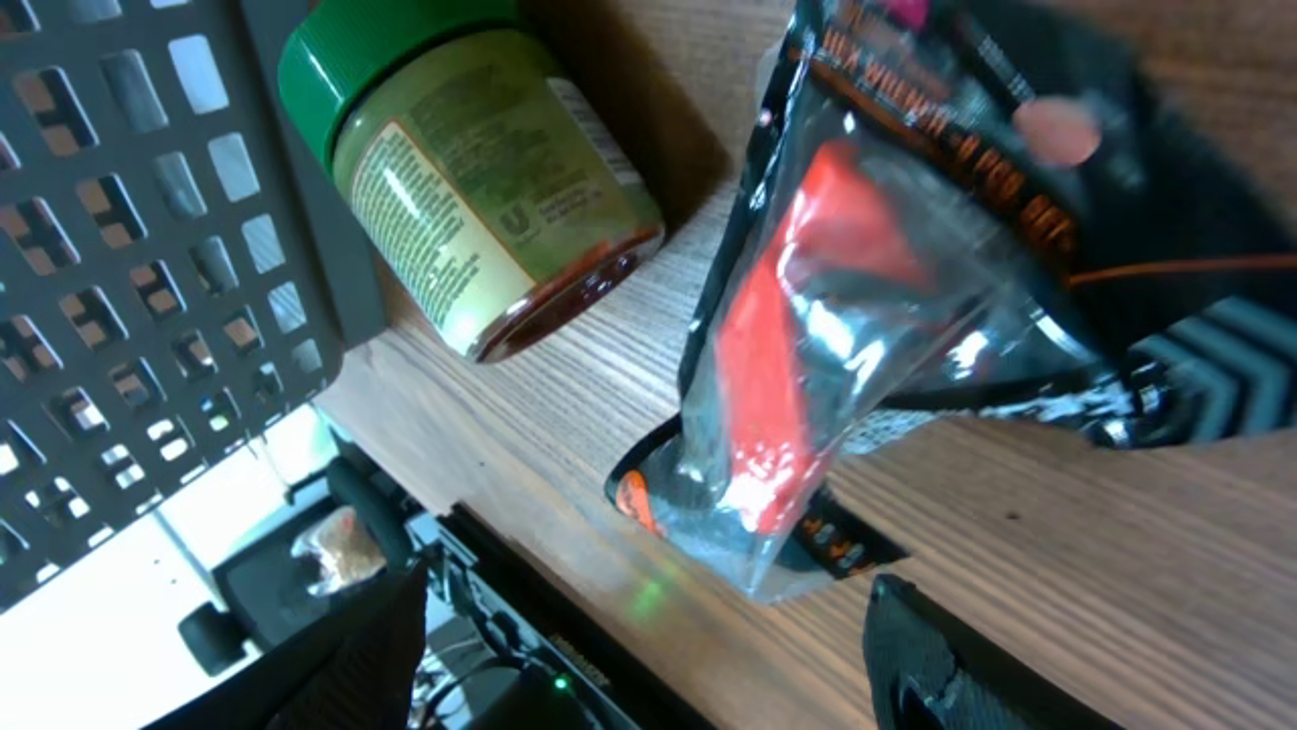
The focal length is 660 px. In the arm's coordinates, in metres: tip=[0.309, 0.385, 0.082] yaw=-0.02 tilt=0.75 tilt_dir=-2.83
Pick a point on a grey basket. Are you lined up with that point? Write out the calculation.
Grey basket: pixel (177, 335)
Going straight down, the gripper lands at: (760, 486)
Gap right in the picture ≈ -0.256 m
Gap up in the picture ≈ -0.071 m, after correcting for the viewing angle (in raw pixels, the point is above the landing spot)
Picture right, in the arm's axes = (cos(yaw), sin(yaw)) = (cos(-0.02), sin(-0.02)) = (1.000, -0.020)
Picture up, in the arm's axes = (-sin(yaw), cos(yaw)) = (0.020, 1.000)
Move = gap right × picture right + gap up × picture up = -0.256 × (1.000, -0.020) + (-0.071) × (0.020, 1.000) = (-0.257, -0.066) m
New position = tip + move = (0.309, 0.385) + (-0.257, -0.066) = (0.052, 0.319) m
Length of the move = √((-0.257)² + (-0.066)²) = 0.265 m
Lined up (within 0.02 m)? 0.265 ≥ 0.02, so no
